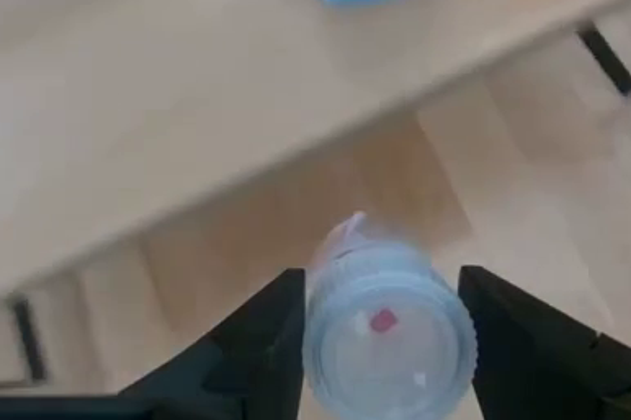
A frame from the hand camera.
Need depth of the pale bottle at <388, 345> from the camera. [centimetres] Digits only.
9.4

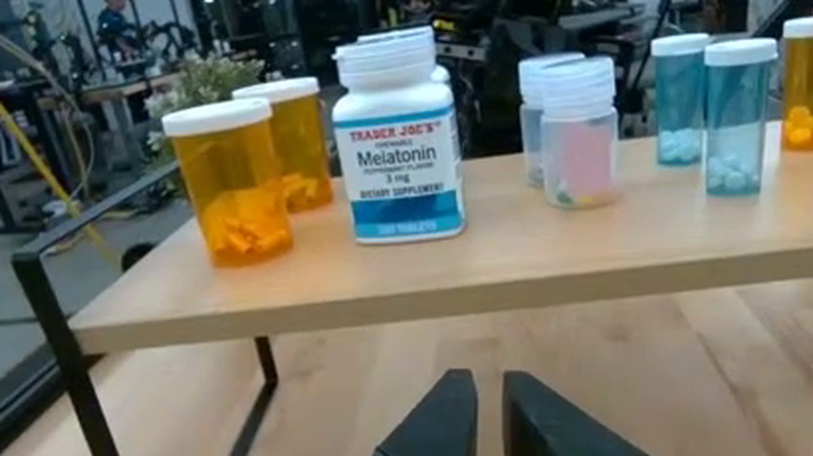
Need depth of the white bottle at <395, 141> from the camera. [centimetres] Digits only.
26.1

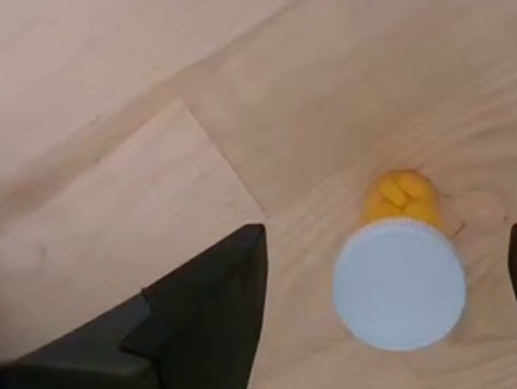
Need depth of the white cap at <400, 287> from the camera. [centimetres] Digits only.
10.1

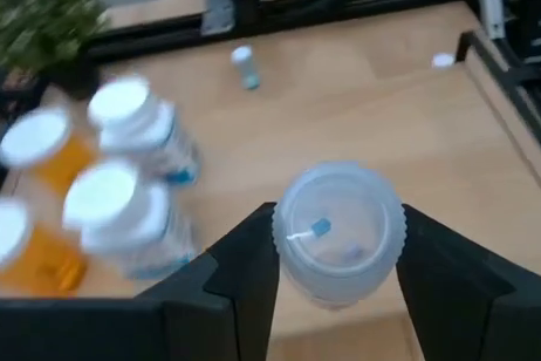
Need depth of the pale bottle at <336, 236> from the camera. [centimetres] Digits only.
9.0

